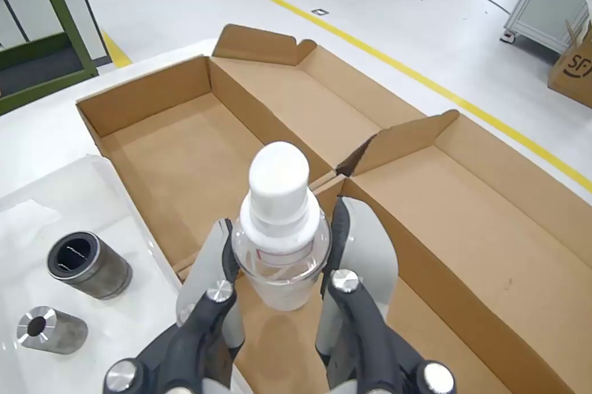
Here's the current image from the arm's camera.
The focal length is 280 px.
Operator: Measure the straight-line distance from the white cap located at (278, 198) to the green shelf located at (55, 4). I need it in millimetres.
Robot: 952
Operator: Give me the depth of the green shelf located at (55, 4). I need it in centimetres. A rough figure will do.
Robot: 61
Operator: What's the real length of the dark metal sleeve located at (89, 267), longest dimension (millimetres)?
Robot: 82
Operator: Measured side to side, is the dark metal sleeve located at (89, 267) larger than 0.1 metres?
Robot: no
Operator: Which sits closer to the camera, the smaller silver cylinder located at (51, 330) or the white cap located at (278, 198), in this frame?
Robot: white cap
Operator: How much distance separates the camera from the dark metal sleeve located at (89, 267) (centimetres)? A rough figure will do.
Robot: 25
